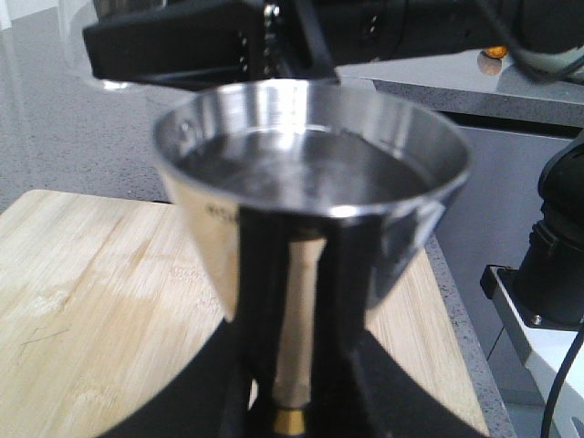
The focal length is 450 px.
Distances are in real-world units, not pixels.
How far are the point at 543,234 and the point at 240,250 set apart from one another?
406 millimetres

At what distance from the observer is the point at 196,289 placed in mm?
250

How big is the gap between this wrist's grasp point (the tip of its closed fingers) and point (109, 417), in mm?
114

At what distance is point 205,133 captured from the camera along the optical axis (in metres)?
0.10

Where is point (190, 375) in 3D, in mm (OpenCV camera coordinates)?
(-15, 26, 68)

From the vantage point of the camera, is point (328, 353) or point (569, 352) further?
point (569, 352)

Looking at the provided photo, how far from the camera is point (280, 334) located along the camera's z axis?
0.07m

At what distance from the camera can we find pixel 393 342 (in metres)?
0.23

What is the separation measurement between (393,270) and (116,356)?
179 mm

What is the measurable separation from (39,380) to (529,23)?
287mm

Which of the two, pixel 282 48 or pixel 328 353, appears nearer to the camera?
pixel 328 353

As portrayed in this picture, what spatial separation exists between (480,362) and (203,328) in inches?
5.73

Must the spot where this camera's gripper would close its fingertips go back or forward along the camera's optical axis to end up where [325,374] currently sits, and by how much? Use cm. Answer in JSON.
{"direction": "back", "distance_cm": 4.1}

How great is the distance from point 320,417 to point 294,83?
7.1cm

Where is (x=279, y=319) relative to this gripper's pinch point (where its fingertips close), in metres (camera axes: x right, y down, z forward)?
(-0.002, -0.015, -0.047)

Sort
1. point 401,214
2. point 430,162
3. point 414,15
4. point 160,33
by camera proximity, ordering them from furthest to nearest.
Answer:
point 414,15, point 160,33, point 430,162, point 401,214

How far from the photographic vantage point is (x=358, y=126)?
0.356ft

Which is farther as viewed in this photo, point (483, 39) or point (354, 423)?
point (483, 39)

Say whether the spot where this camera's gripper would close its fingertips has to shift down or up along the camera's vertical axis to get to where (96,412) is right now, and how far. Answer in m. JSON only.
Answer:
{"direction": "down", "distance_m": 0.053}

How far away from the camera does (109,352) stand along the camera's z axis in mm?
209

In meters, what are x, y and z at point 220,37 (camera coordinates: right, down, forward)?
(-0.031, -0.069, 0.191)

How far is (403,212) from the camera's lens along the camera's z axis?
0.200 feet

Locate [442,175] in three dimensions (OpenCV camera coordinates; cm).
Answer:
(3.1, -0.5, 9.3)

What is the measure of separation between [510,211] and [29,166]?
75.1 centimetres

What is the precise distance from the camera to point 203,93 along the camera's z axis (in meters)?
0.10

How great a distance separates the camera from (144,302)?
0.781ft

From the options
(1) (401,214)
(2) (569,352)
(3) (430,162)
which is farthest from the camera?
(2) (569,352)
